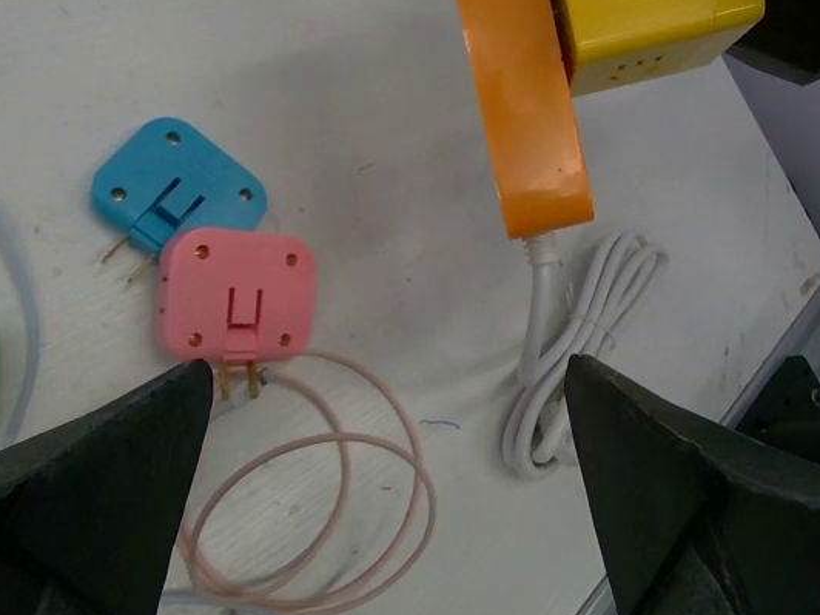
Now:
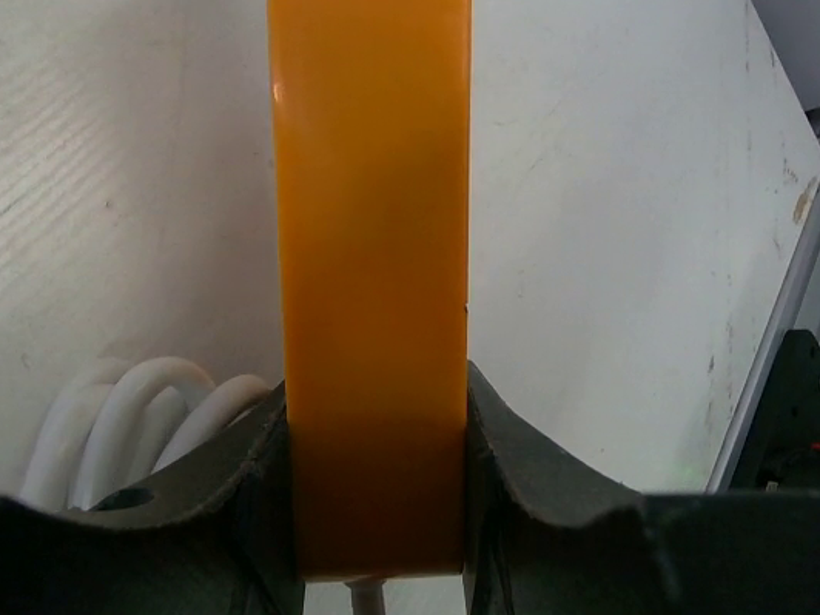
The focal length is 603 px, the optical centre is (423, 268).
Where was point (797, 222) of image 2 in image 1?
[803, 295]
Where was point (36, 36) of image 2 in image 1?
[430, 93]
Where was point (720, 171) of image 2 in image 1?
[741, 242]
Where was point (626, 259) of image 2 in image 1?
[671, 267]
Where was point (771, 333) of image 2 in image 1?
[776, 354]
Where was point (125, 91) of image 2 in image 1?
[454, 119]
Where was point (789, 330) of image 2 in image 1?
[790, 356]
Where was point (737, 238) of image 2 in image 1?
[752, 285]
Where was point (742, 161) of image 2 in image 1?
[759, 242]
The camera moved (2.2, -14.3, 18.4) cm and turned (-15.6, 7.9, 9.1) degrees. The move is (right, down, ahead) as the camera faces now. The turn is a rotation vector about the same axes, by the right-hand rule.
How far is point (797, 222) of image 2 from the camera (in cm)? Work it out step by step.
Match in image 1: (803, 295)
Lens distortion: small
With the camera's turn undone = (803, 295) rotated by (15.6, -7.9, -9.1) degrees = (694, 80)
Disparity in y = 80 - 222 = -142 px
Pixels from centre = 80 - 268 = -188 px
Depth = (focal length · move down - pixels from centre · move ahead) / disparity = (603 · (-14.3) - (-188) · 18.4) / (-142) = (-8622.9 - (-3459.2)) / (-142) = -5163.7 / (-142) = 36.4 cm
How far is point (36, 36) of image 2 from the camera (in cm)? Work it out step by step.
Match in image 1: (430, 93)
Lens distortion: small
With the camera's turn undone = (430, 93) rotated by (15.6, -7.9, -9.1) degrees = (295, -100)
Disparity in x = 295 - 36 = 259 px
Pixels from centre = 295 - 423 = -128 px
Depth = (focal length · move right - pixels from centre · move ahead) / disparity = (603 · 2.2 - (-128) · 18.4) / 259 = (1326.6 - (-2355.2)) / 259 = 3681.8 / 259 = 14.2 cm
